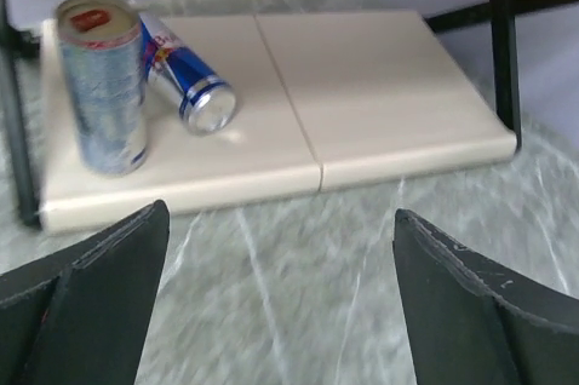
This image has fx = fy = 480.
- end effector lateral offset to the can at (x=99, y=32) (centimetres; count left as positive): +12.2
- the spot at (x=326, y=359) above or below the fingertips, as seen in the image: below
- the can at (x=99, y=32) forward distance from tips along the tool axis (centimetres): 17.1
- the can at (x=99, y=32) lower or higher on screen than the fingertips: higher
